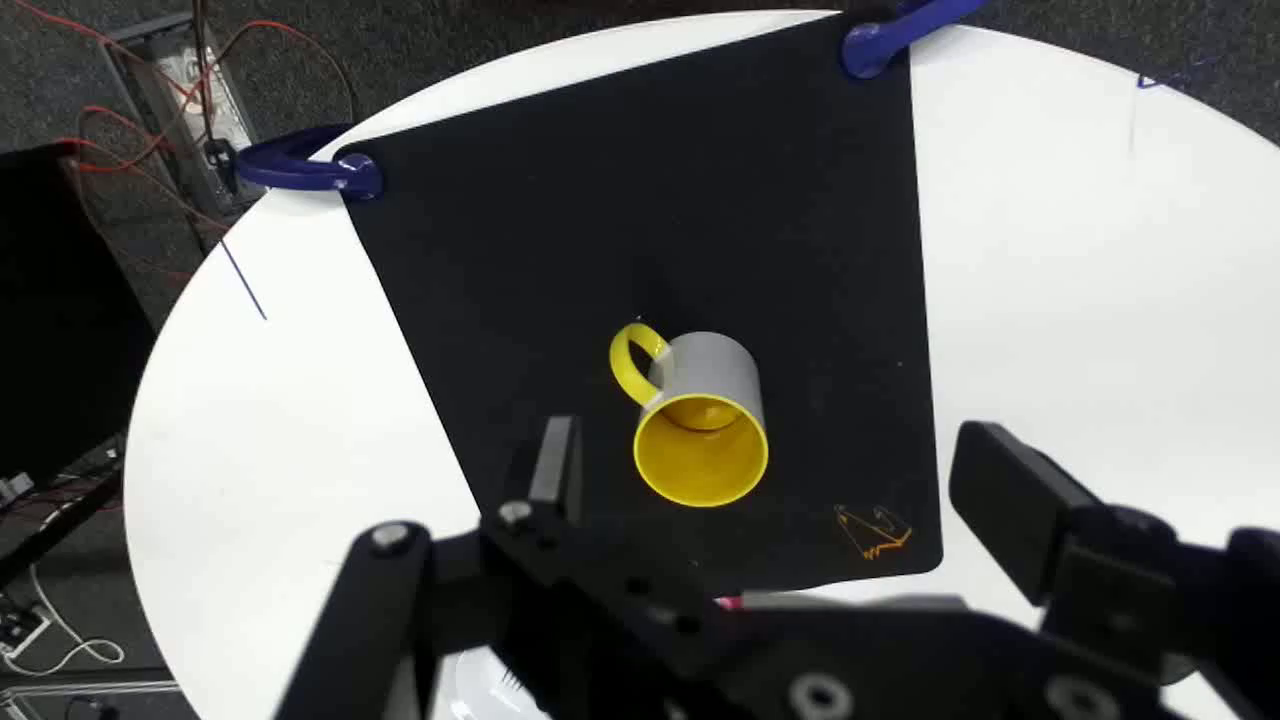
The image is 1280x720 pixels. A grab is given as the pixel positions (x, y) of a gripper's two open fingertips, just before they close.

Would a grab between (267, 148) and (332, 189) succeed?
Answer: No

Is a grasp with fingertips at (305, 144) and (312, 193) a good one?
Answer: Yes

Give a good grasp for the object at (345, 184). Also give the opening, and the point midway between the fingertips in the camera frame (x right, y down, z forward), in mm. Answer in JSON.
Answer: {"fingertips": [[303, 140], [313, 197]], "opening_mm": 38, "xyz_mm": [-215, -127, 459]}

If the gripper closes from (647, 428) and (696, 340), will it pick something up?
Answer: Yes

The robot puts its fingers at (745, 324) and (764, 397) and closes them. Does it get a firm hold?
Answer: No

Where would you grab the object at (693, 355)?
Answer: [[631, 408], [760, 370]]

